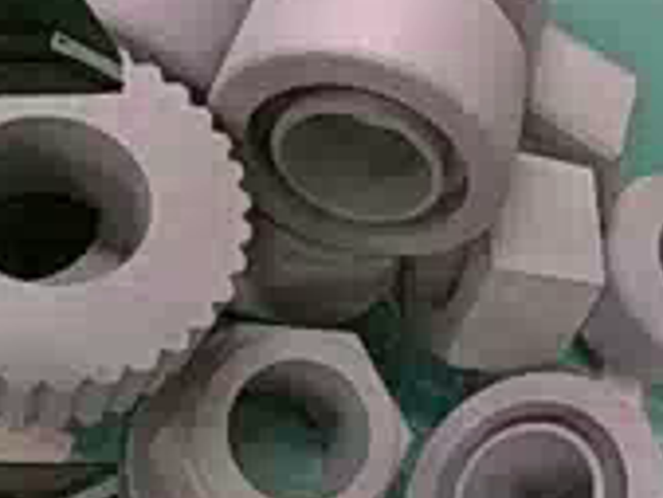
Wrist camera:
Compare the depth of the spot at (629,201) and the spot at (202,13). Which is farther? The spot at (629,201).
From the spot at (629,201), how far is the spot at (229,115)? 201mm.
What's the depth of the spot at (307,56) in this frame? 249mm.
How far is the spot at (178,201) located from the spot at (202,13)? 71mm.
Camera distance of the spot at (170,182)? 257mm.
